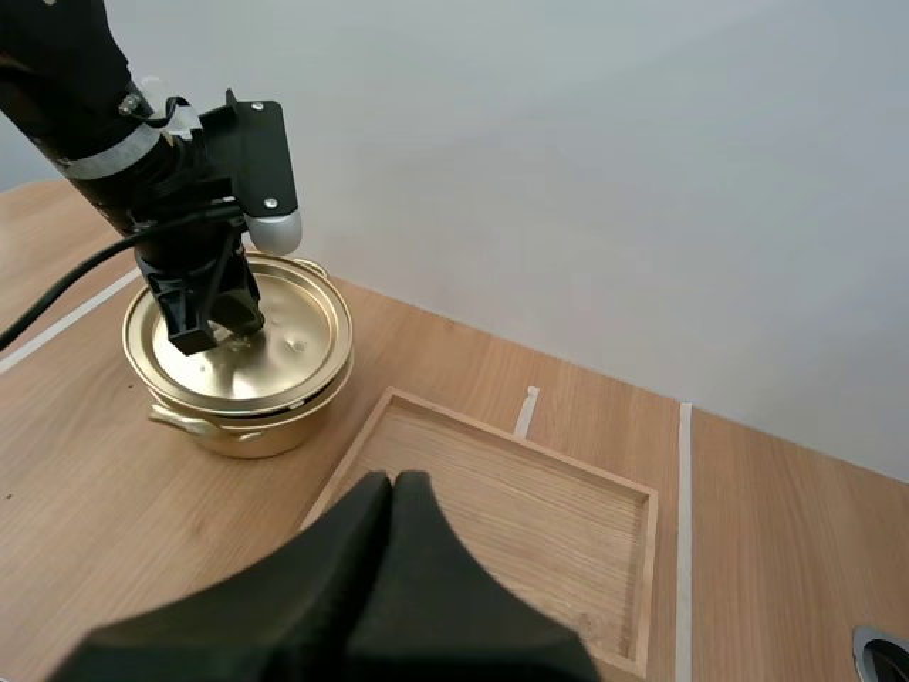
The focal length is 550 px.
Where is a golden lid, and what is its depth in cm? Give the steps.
Pixel: (263, 372)
Endpoints: (140, 376), (344, 302)
Apparent span = sqrt((344 - 140)^2 + (376 - 302)^2) = 217 px
Actual span ≈ 16.8 cm
Distance from the camera = focal length * actual span / apparent span = 550 * 16.8 / 217 = 42.6 cm
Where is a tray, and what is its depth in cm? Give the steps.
Pixel: (563, 532)
Endpoints: (352, 444), (651, 596)
Apparent span = sqrt((651 - 352)^2 + (596 - 444)^2) = 335 px
Actual span ≈ 25.9 cm
Distance from the camera = focal length * actual span / apparent span = 550 * 25.9 / 335 = 42.5 cm
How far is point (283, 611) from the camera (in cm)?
5.7
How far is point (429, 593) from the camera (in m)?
0.065
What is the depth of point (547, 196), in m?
0.501
